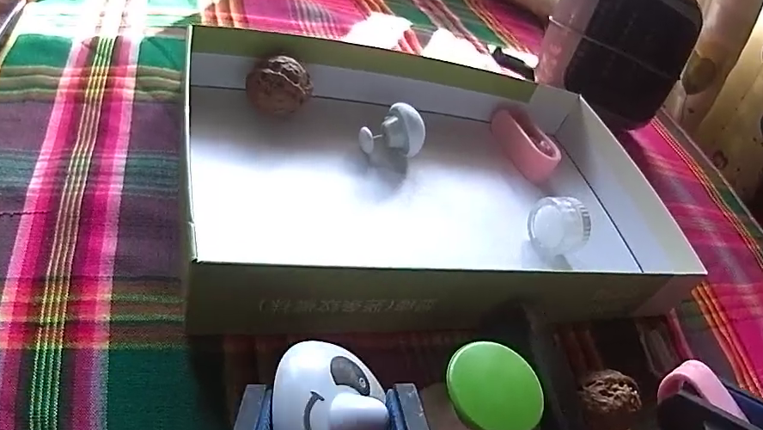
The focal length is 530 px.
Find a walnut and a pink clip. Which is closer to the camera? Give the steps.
Walnut: pixel (278, 82), depth ≈ 22.8 cm
Pink clip: pixel (532, 152), depth ≈ 26.8 cm
Compare the depths: 22.8 < 26.8
Closer to the camera: walnut
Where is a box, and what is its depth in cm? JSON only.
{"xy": [308, 234], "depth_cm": 20.4}
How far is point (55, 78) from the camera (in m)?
0.226
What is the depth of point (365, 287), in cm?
15.7
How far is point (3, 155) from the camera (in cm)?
18.9
